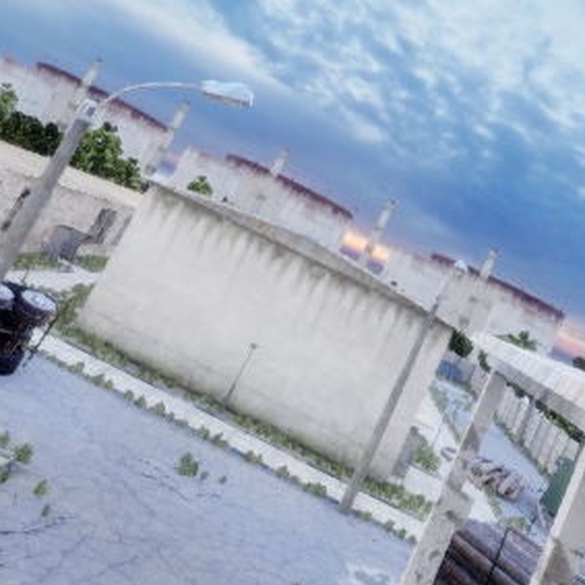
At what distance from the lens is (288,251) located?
3274 cm

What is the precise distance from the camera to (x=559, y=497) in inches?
1694

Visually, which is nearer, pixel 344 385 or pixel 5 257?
pixel 5 257

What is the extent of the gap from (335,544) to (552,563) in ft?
52.9

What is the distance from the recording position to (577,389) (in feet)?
26.9

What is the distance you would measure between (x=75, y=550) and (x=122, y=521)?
2.22 m

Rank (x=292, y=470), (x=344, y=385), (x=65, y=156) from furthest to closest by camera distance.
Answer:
(x=344, y=385) → (x=292, y=470) → (x=65, y=156)

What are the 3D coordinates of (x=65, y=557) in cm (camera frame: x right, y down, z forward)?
(-476, 552, 1686)

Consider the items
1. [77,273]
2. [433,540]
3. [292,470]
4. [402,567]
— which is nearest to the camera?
[433,540]

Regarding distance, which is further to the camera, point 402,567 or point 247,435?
point 247,435

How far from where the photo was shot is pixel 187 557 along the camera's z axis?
62.8 feet

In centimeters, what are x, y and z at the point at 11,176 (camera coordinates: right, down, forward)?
(-1609, -713, 4088)

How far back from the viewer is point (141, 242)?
3355 centimetres

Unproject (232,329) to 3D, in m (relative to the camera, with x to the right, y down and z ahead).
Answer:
(-2.58, 1.48, 33.14)

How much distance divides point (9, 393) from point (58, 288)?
18840mm

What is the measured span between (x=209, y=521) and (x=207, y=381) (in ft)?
39.8

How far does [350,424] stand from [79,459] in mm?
14133

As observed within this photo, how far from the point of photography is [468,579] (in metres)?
18.0

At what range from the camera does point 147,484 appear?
72.6ft

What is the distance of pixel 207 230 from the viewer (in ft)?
109

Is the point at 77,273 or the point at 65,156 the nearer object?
the point at 65,156

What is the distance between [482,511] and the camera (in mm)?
36866

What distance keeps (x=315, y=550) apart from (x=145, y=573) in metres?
6.91
